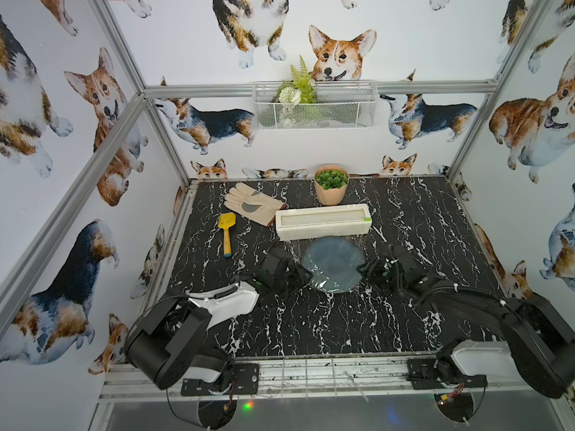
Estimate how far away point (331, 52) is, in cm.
88.0
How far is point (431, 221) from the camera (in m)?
1.097
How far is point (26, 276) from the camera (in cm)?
51.0
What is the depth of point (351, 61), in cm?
89.9
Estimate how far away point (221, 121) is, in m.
1.050
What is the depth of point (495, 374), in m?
0.555
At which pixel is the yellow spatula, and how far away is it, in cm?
(226, 220), 107.9 cm
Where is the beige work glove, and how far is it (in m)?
(258, 207), 1.134 m
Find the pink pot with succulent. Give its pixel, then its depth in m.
(331, 180), 1.038 m
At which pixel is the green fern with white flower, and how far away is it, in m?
(298, 92), 0.830 m
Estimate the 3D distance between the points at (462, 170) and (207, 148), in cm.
109.4
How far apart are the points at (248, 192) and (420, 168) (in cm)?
77.1
